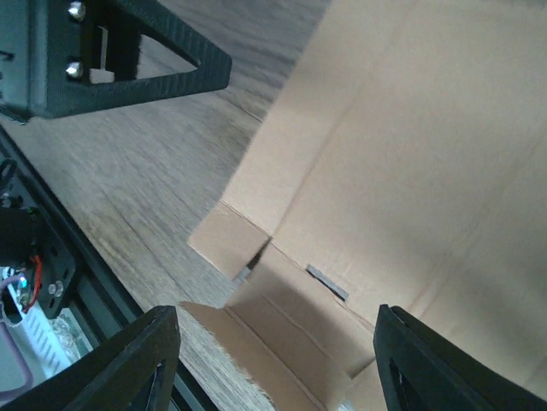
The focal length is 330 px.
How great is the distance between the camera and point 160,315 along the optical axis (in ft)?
0.284

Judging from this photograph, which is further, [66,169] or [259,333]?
[66,169]

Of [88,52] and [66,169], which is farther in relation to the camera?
[66,169]

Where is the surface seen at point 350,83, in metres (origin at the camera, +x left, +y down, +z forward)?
(-0.049, -0.076, 0.206)

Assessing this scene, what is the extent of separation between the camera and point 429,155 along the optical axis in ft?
0.580

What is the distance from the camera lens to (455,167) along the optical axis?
0.556 feet

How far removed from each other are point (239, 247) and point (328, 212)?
6.4 centimetres

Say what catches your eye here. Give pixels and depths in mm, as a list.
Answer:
- paper box (402, 171): 183 mm

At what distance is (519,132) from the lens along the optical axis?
15.7 cm

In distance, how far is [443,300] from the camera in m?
0.164

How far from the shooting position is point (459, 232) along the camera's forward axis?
0.164 meters

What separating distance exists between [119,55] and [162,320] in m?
0.155

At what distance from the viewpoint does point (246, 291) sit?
221 mm

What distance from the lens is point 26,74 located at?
124mm

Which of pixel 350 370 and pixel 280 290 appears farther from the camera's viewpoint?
pixel 280 290

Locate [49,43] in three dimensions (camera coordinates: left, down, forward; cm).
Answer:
(8.3, -6.0, 12.2)

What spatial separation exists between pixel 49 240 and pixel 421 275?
356mm

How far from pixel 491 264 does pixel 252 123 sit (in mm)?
170
